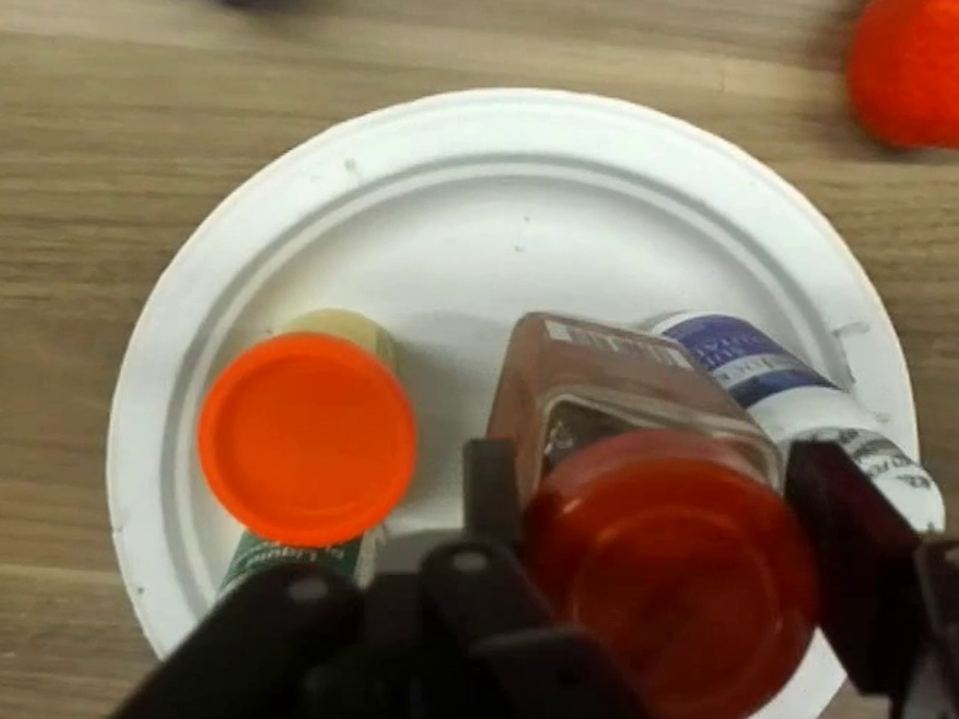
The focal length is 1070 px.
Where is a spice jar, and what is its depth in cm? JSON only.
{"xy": [667, 559], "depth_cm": 14.4}
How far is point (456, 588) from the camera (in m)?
0.119
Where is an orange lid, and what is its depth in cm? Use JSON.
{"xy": [304, 421], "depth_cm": 24.6}
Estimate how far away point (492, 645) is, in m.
0.101
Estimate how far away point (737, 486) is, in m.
0.145
